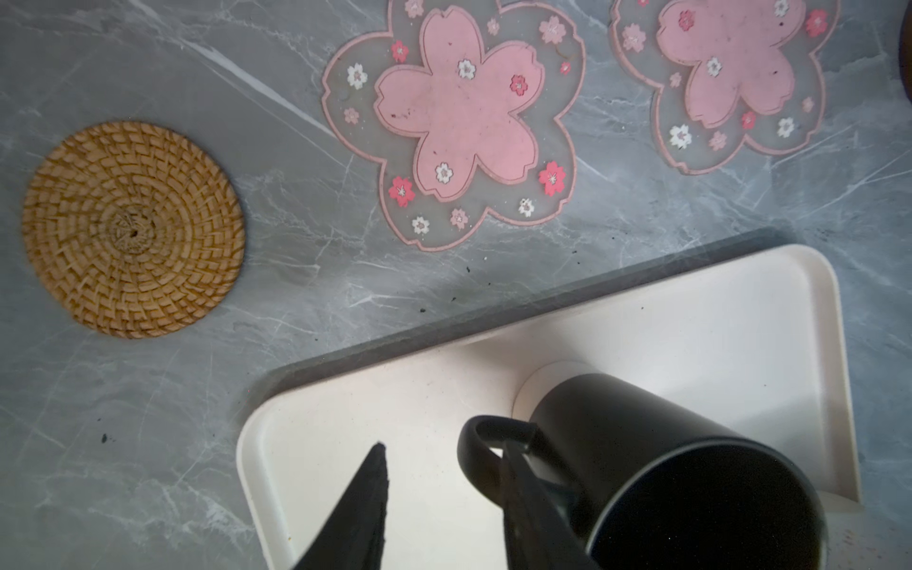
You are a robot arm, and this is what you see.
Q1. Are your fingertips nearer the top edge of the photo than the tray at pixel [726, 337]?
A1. No.

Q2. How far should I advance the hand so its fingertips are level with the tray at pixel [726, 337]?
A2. Approximately 0.111 metres.

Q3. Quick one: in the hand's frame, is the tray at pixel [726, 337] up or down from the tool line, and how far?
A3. Shift 0.040 metres down.

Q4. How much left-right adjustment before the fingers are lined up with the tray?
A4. That's 0.191 metres to the right.

